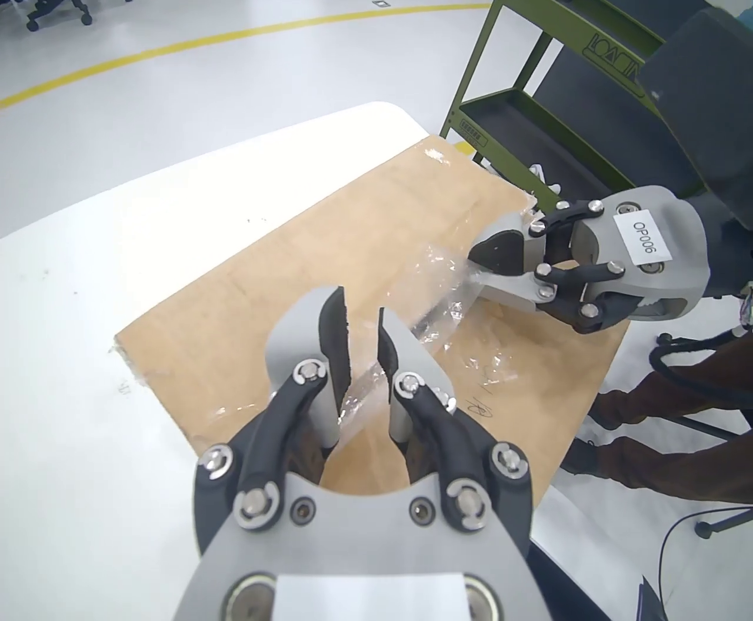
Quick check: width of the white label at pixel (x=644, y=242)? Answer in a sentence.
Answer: The width across the white label at pixel (x=644, y=242) works out to 1.9 cm.
